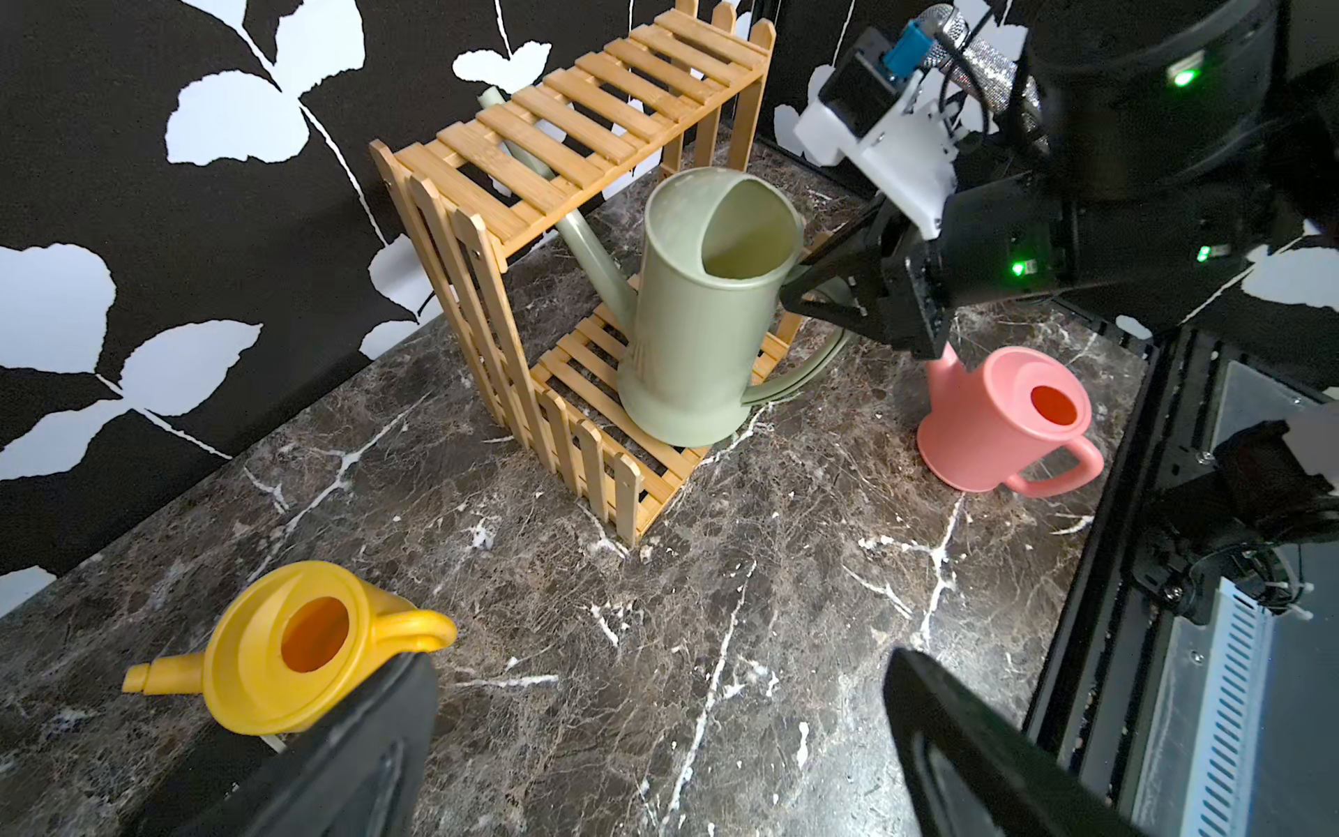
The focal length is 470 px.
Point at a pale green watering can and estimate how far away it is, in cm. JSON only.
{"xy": [722, 245], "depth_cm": 37.7}
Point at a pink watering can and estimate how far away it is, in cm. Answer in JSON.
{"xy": [1011, 411], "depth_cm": 41.4}
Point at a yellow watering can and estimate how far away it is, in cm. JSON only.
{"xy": [309, 629], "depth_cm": 31.2}
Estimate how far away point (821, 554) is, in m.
0.460
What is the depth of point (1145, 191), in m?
0.172
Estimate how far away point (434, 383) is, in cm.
53.0
